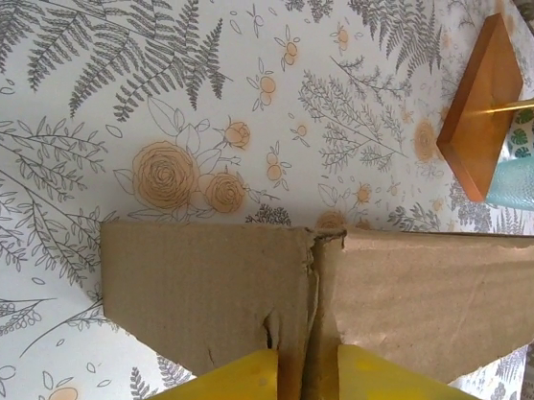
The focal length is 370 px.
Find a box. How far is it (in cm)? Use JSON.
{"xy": [442, 304], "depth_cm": 12.5}
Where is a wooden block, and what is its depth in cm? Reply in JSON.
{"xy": [472, 138], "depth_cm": 44.3}
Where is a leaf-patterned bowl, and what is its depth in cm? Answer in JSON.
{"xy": [526, 133], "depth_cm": 49.5}
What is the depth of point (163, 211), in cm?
21.9
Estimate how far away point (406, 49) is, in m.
0.37
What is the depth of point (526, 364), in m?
0.74
